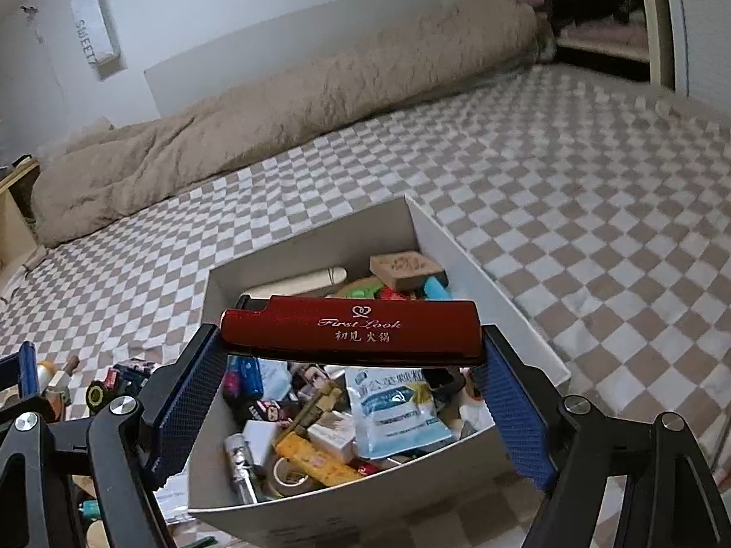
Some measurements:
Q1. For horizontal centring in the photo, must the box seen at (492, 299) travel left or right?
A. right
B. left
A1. B

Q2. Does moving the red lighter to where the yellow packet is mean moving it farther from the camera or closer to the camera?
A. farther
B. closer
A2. A

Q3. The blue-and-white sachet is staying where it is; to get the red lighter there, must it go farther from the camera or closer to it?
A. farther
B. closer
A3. A

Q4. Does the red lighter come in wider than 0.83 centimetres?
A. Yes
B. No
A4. A

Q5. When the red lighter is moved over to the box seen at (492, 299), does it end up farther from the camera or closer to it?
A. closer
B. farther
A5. B

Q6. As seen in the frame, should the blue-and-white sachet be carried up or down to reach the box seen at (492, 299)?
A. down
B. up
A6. B

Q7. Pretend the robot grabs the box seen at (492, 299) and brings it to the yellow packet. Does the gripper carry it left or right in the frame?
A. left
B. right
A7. A

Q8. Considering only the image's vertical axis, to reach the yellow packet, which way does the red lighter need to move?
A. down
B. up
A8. A

